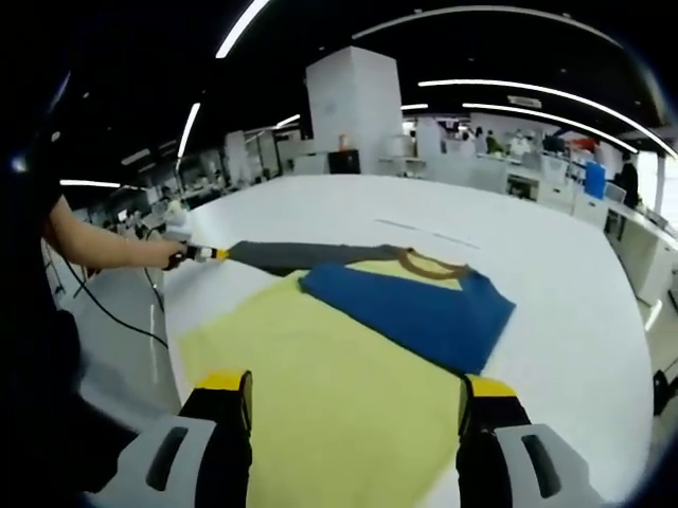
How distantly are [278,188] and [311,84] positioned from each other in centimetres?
288.4

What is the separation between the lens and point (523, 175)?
1611 millimetres

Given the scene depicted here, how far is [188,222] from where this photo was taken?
392 millimetres

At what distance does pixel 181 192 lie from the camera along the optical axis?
3.842 meters

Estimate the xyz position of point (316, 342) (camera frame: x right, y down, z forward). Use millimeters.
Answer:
(-43, 90, 274)

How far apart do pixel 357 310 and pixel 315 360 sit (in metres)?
0.093

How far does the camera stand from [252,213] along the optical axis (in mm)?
867

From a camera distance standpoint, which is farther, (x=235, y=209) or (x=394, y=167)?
(x=394, y=167)

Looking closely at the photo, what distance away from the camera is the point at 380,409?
0.624ft

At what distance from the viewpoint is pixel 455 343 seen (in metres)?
0.239

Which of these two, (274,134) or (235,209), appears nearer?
(235,209)

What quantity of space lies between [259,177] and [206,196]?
4.522ft

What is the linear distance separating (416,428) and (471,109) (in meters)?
6.478

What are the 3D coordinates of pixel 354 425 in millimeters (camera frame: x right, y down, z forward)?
(4, 146, 178)

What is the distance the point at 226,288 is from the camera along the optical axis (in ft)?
1.333

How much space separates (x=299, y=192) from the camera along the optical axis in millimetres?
1071

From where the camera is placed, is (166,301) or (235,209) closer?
(166,301)
